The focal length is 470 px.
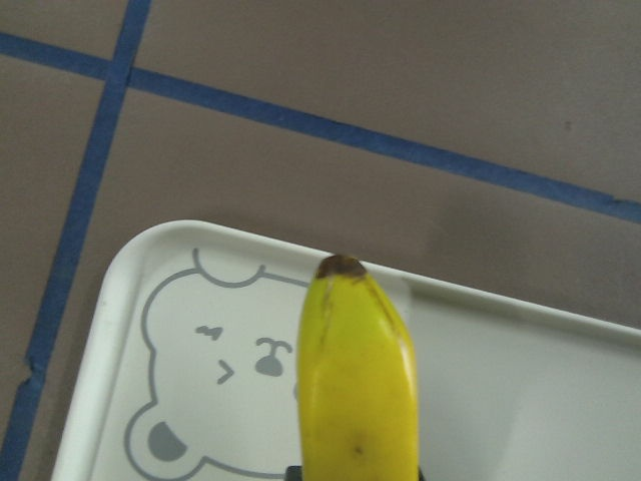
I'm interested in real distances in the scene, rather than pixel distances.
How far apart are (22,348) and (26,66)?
4.74 inches

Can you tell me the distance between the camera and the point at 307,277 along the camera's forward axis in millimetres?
200

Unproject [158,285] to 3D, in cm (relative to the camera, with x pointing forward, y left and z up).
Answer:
(19.5, 6.8, -1.8)

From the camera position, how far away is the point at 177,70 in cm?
20.5

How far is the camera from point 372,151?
20.9cm

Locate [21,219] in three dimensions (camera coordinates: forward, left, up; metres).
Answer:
(0.196, 0.126, 0.010)

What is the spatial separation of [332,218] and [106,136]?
0.340ft

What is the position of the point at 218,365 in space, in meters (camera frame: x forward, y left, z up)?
(0.195, 0.043, -0.051)

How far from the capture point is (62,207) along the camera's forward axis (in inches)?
7.78

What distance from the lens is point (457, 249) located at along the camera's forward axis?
0.208 m

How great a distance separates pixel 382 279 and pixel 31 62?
0.585ft

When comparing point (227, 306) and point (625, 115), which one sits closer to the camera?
point (227, 306)

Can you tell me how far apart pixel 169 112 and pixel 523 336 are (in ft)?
0.604

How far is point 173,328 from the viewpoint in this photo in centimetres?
19.5

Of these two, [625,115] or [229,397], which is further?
[625,115]

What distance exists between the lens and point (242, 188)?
203 millimetres

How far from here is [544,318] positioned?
0.203 meters

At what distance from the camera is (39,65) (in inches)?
7.92

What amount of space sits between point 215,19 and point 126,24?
3.9cm

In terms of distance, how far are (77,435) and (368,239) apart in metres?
0.142
